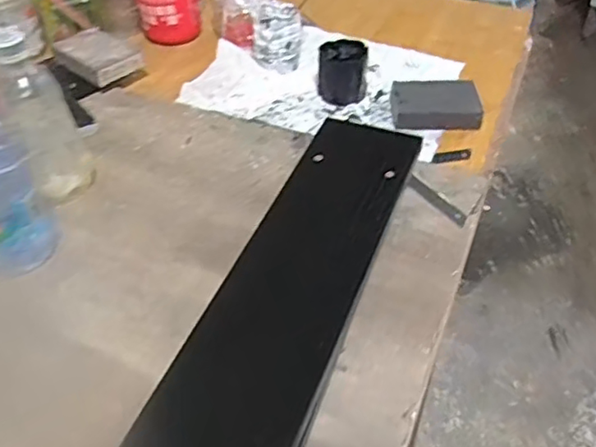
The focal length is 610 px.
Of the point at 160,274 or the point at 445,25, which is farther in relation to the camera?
the point at 445,25

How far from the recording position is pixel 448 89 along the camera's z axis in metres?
0.738

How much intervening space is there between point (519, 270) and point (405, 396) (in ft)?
4.381

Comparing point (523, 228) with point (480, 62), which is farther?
point (523, 228)

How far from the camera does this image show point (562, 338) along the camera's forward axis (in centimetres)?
148.6

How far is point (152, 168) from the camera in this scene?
653 mm

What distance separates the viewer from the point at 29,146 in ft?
1.871

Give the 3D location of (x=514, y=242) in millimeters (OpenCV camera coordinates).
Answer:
(614, 55, 1730)

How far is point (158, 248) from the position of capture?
1.883 ft

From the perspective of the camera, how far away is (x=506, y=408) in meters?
1.351

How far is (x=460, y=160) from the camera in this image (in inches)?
26.46

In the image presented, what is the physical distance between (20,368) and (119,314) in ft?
0.280

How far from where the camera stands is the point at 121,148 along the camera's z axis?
26.32 inches

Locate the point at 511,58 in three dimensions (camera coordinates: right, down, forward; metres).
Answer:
(0.291, -0.224, 0.830)

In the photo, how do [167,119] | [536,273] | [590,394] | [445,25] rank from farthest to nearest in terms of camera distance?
[536,273], [590,394], [445,25], [167,119]

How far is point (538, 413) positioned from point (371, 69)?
934mm

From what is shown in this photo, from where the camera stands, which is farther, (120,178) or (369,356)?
(120,178)

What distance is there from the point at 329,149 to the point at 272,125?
16.8cm

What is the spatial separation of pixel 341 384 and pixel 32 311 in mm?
267

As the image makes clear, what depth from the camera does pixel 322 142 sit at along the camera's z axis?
571 mm

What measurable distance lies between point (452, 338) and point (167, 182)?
1.031 m

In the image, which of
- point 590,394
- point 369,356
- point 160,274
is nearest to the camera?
point 369,356

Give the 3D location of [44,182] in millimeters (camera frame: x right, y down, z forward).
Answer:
(-244, -39, 586)
